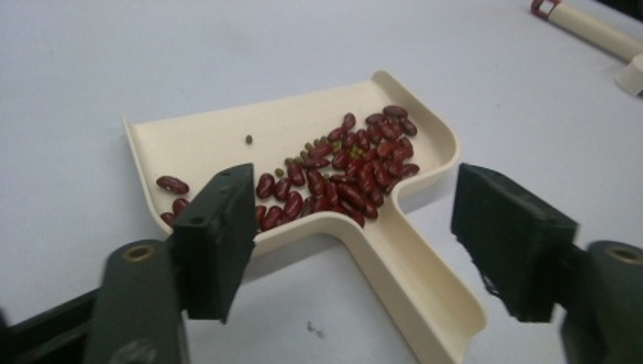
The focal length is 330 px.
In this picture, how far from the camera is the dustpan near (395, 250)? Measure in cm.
16.0 cm, roughly.
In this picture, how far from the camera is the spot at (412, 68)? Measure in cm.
28.6 cm, roughly.
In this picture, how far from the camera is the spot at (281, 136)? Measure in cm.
20.0 cm, roughly.
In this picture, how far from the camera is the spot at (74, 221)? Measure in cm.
14.4 cm, roughly.
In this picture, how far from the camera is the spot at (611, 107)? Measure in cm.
29.9 cm, roughly.
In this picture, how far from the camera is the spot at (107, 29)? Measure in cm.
24.6 cm, roughly.
